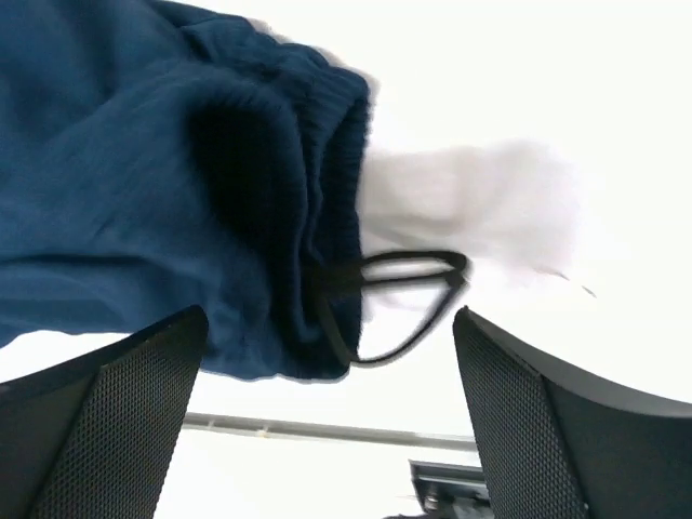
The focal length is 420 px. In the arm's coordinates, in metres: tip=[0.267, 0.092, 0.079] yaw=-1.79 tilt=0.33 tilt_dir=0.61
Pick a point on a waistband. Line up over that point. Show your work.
Waistband: pixel (314, 216)
Spot straight below the gripper: (358, 241)
Error right in the picture ≈ -0.016 m
Error up in the picture ≈ 0.018 m
Picture right, in the arm's axes = (cos(yaw), sin(yaw)) = (cos(-1.79), sin(-1.79)) = (-0.217, -0.976)
Picture up, in the arm's axes = (-sin(yaw), cos(yaw)) = (0.976, -0.217)
Move = error right × picture right + error up × picture up = -0.016 × (-0.217, -0.976) + 0.018 × (0.976, -0.217) = (0.021, 0.012) m
New position = tip + move = (0.267, 0.092) + (0.021, 0.012) = (0.288, 0.104) m
Length of the move = √(0.021² + 0.012²) = 0.024 m
Already lined up (within 0.02 m)? 0.024 ≥ 0.02, so no
